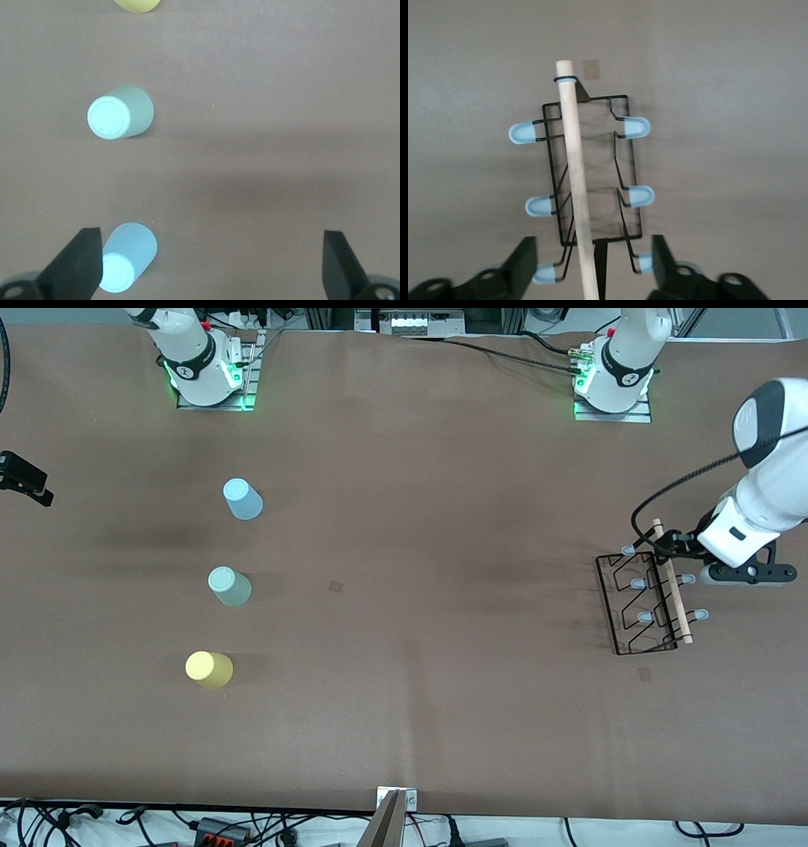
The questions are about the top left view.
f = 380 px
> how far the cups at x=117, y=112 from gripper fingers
around 345 millimetres
